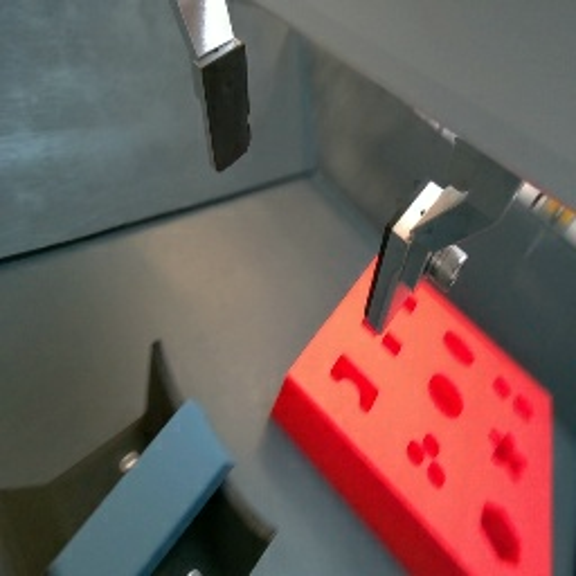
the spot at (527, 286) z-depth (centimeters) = 46
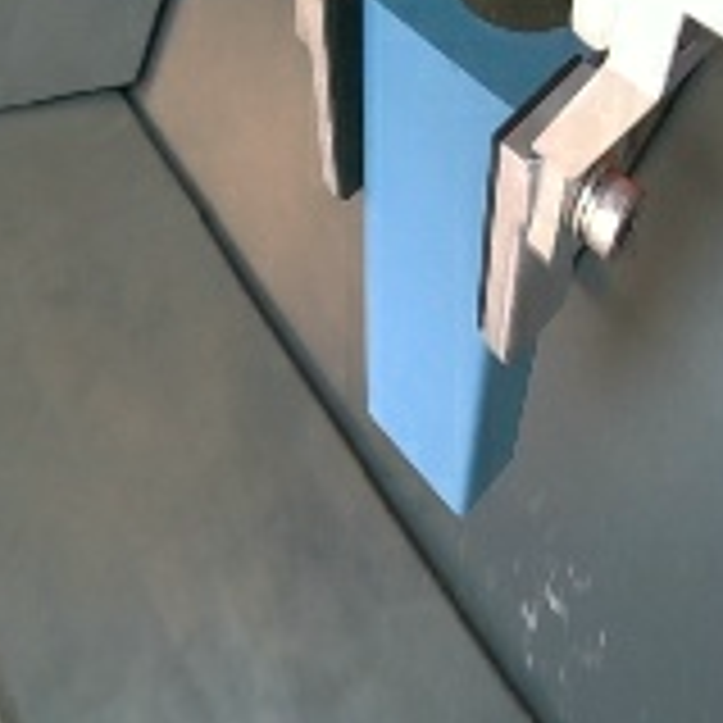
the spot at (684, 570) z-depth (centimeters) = 30
